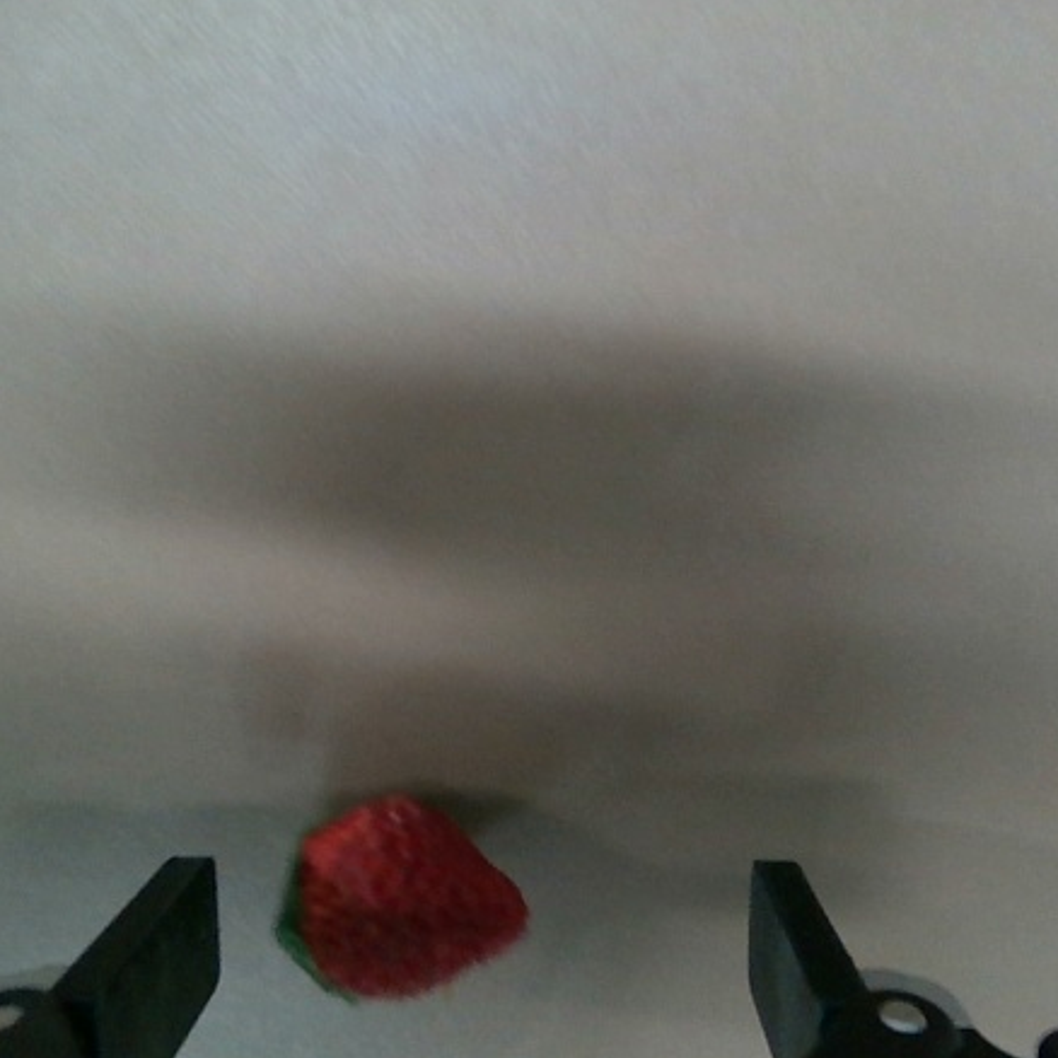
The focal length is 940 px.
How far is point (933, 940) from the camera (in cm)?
18.4
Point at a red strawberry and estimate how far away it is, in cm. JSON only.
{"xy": [394, 907], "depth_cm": 13.8}
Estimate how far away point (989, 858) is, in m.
0.179
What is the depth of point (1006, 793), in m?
0.174
